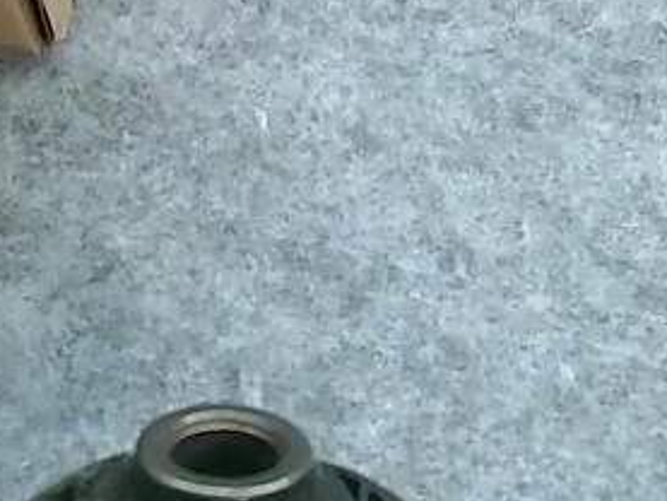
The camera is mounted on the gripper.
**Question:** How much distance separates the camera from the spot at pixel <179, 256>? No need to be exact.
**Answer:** Somewhere near 17 centimetres.

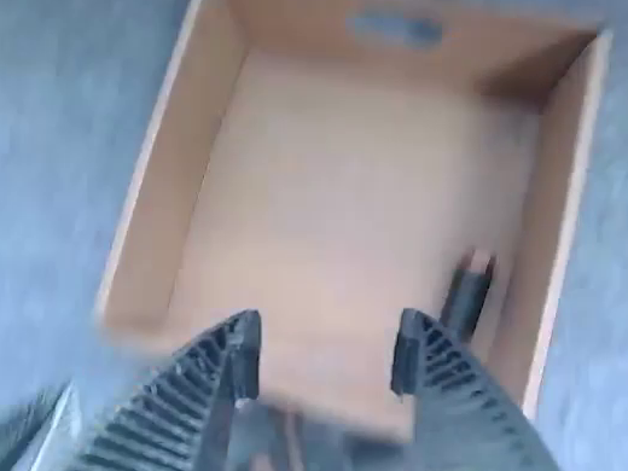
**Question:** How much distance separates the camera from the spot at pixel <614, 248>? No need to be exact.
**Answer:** Somewhere near 28 centimetres.

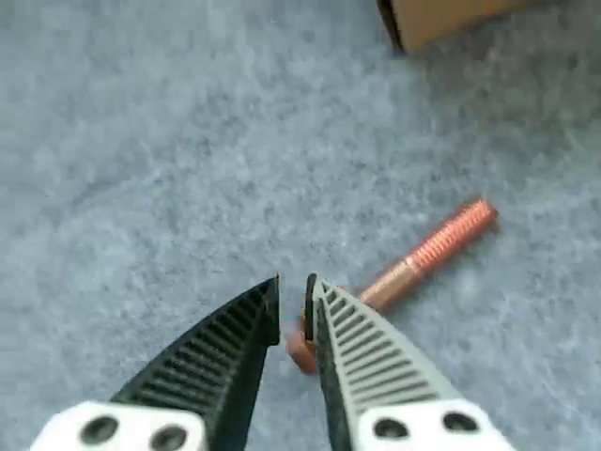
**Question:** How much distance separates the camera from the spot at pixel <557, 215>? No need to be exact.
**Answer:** Somewhere near 12 centimetres.

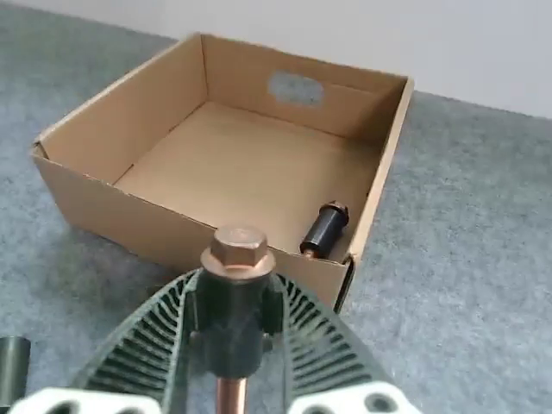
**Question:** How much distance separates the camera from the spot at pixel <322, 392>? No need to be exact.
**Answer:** Somewhere near 8 centimetres.

